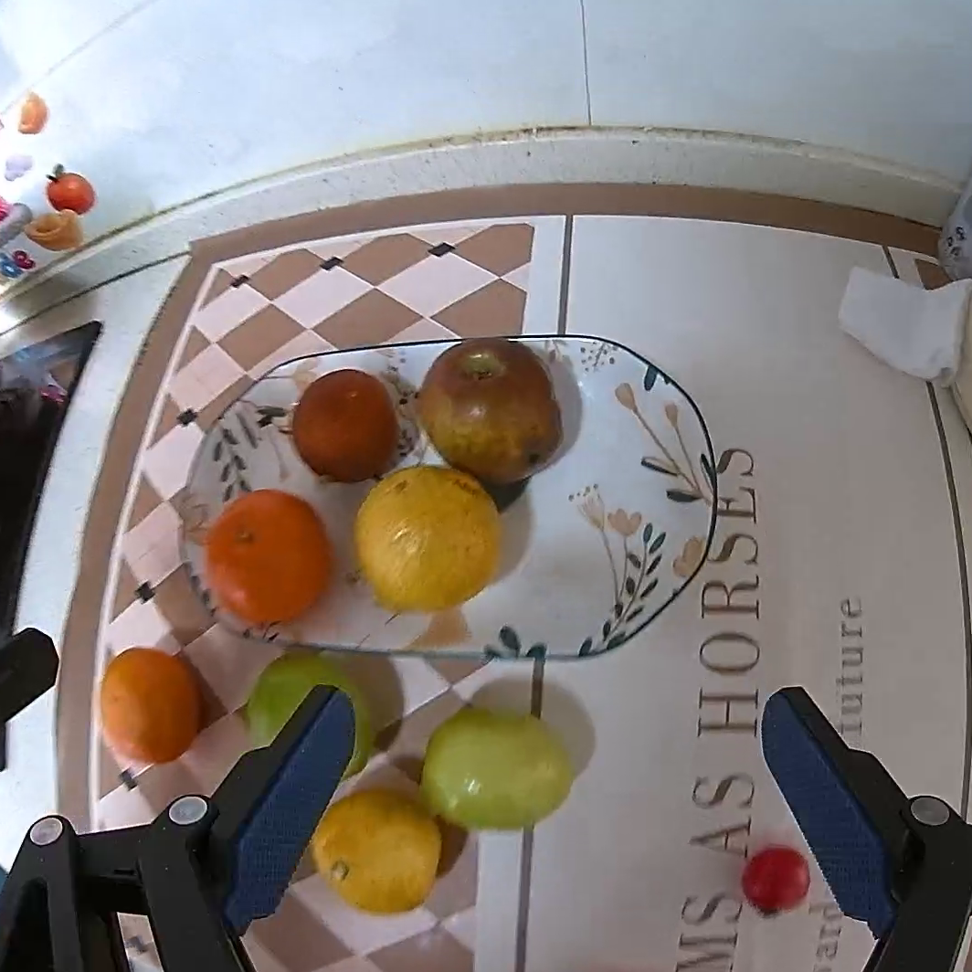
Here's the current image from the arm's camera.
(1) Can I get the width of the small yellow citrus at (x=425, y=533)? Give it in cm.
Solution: 5.9 cm
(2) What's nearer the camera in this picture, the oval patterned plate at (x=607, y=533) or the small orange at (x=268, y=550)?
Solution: the small orange
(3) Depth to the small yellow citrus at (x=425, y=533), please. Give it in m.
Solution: 0.209 m
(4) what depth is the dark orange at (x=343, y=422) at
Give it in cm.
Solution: 23.4 cm
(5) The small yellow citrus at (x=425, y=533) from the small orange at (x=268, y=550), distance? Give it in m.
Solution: 0.076 m
